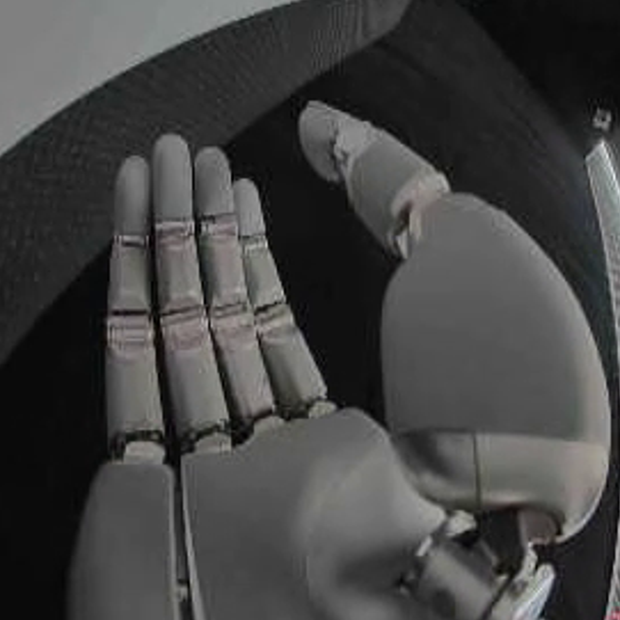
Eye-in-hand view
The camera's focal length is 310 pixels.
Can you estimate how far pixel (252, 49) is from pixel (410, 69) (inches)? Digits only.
54.2
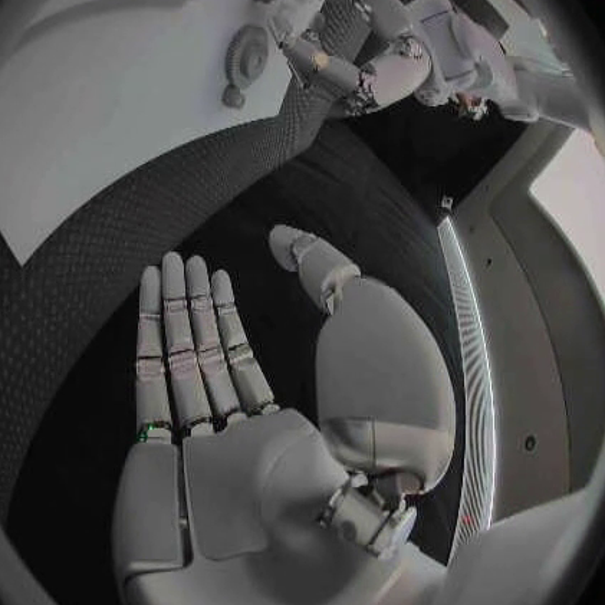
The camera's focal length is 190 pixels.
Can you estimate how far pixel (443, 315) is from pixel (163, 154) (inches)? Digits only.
74.5
